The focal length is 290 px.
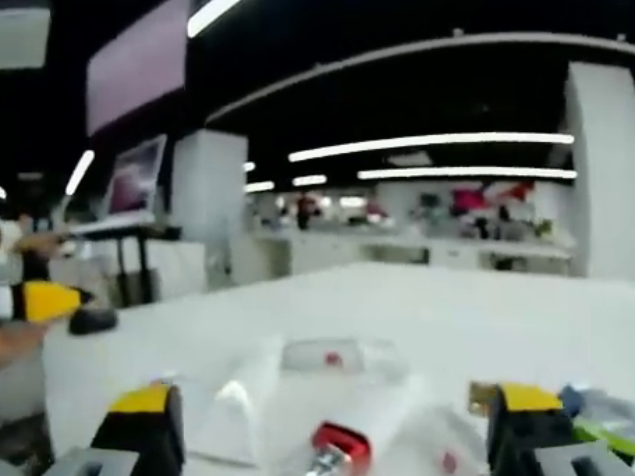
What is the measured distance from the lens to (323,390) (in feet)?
0.866

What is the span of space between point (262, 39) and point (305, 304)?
10.102 ft

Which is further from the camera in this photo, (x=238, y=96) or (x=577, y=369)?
(x=238, y=96)

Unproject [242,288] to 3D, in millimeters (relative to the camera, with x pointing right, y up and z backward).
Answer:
(-191, -127, -730)

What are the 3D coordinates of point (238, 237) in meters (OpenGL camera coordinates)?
(-0.992, 0.018, -3.653)

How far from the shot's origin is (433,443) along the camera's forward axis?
170 mm

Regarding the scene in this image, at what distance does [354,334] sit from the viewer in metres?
0.418

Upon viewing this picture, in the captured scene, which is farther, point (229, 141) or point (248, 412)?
point (229, 141)

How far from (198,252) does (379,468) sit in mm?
2182

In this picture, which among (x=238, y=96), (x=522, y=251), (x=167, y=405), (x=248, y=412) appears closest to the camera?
(x=167, y=405)

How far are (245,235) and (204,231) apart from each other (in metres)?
0.661

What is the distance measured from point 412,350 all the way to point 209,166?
413.8 centimetres

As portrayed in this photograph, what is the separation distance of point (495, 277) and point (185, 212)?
13.140ft

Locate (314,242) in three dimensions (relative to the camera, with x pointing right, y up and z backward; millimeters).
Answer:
(-36, -50, -3059)

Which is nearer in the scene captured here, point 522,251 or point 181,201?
point 522,251

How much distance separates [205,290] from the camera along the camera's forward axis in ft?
6.939

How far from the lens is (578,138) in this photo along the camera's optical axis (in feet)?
6.223

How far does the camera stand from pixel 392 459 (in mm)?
159

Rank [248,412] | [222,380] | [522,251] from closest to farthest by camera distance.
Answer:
[248,412], [222,380], [522,251]

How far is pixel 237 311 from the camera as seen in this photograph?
541 millimetres

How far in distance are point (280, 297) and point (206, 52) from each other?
3.267m

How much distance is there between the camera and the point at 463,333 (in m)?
0.393

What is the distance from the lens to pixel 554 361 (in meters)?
0.255
